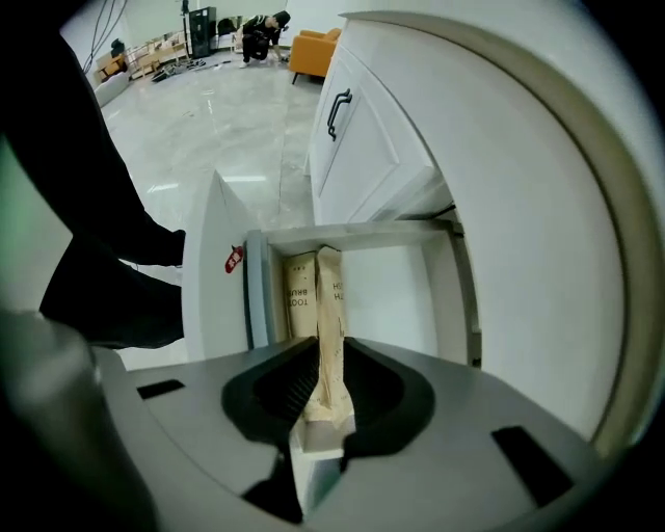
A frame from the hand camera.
1. How far is the slim tan paper toothbrush box at pixel (330, 302) to the surface at (448, 356)?
1: 11.6 cm
2: 30.0 cm
3: 18.6 cm
3
2. If you measured from the camera, would the white pull-out drawer at pixel (406, 280) or the surface at (477, 281) be closer?
1: the white pull-out drawer at pixel (406, 280)
2: the surface at (477, 281)
2
3. How far does the surface at (376, 163) lie from the point of view of this shot?
1: 37.7 cm
2: 19.7 cm
2
4. Range to the slim tan paper toothbrush box at pixel (330, 302)?
1: 33.7 cm
2: 17.0 cm
3: 8.6 cm
2
